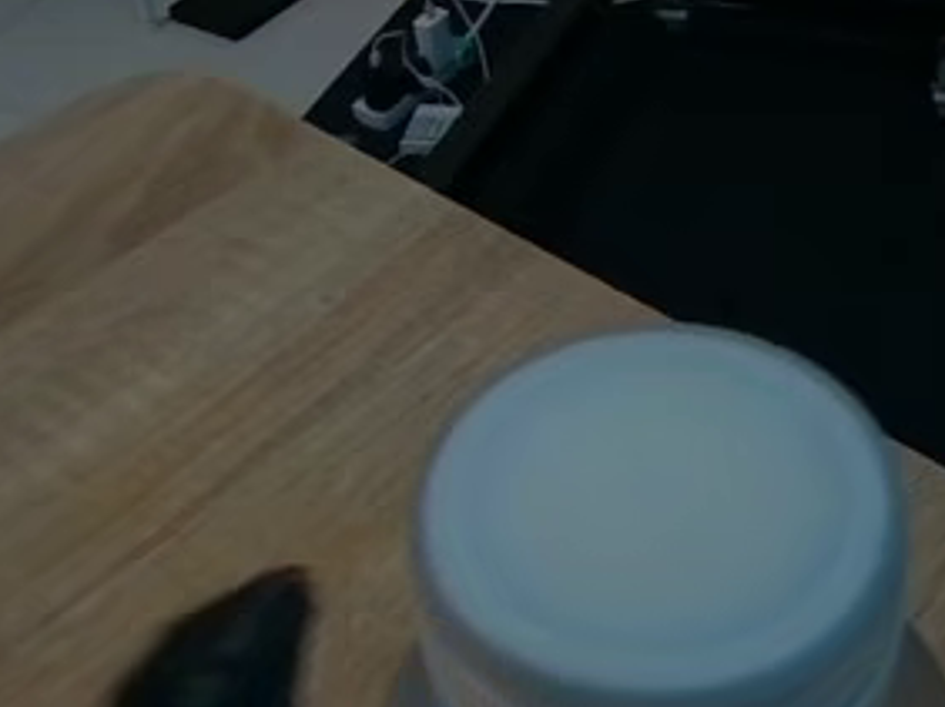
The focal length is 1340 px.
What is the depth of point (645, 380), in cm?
10.5
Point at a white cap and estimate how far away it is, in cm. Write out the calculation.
Position in the image: (661, 517)
Endpoints: (420, 571), (906, 571)
Size in pixels = 906 - 420 = 486 px
Actual size: about 3.3 cm
Distance from the camera = focal length * actual size / size in pixels = 1340 * 3.3 / 486 = 9.1 cm
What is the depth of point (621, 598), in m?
0.09
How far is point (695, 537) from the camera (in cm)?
9.3
